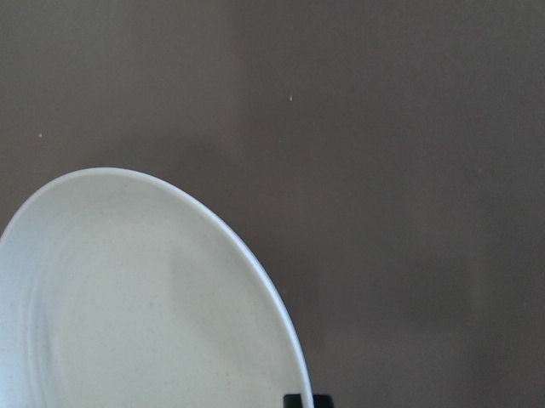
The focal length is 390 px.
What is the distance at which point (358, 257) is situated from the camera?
0.620 feet

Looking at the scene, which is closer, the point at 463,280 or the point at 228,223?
the point at 463,280

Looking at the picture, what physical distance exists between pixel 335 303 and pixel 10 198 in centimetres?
25.2

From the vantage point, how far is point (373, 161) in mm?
184

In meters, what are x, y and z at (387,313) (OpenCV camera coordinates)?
(0.053, 0.052, 0.185)

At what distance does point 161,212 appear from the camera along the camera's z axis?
0.212 m

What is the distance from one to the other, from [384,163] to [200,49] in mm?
119

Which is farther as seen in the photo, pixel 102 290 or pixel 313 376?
pixel 102 290

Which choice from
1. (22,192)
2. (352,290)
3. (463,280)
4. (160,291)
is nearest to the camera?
(463,280)

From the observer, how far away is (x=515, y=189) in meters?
0.161

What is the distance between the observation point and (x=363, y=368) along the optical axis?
0.191 m

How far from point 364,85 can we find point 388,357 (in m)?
0.128

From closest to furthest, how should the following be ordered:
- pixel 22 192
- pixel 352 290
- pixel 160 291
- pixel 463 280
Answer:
pixel 463 280 → pixel 352 290 → pixel 160 291 → pixel 22 192

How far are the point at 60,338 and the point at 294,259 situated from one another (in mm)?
153

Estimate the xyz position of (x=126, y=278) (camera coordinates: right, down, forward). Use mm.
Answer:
(-82, 42, 220)

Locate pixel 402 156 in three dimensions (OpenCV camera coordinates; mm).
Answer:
(58, -21, 178)

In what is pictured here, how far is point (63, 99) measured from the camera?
0.867 feet

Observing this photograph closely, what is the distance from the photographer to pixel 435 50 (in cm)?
17.0

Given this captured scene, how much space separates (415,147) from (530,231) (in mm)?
57

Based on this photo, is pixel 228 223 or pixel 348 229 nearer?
pixel 348 229

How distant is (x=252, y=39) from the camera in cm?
20.5

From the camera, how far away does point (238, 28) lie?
0.684 ft

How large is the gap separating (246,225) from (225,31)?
0.106 metres
